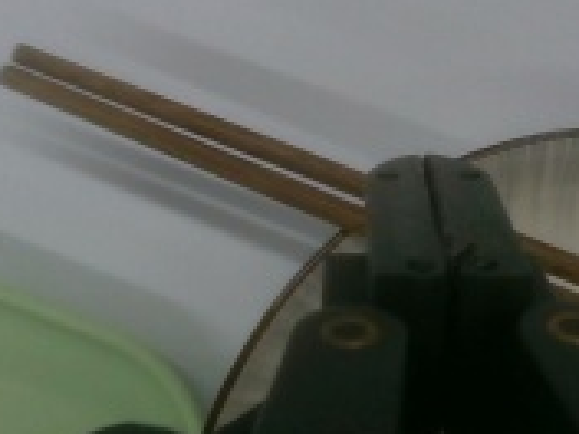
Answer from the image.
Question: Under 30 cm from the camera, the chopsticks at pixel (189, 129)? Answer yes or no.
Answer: yes

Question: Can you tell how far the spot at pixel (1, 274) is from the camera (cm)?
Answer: Somewhere near 17.1 cm.

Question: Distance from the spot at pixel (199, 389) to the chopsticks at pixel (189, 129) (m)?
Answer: About 0.059 m, straight-line.

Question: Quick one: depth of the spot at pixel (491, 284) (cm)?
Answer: It's about 7.5 cm away.

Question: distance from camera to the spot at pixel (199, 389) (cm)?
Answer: 16.6 cm or so.

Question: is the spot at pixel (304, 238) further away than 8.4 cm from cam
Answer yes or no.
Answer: yes

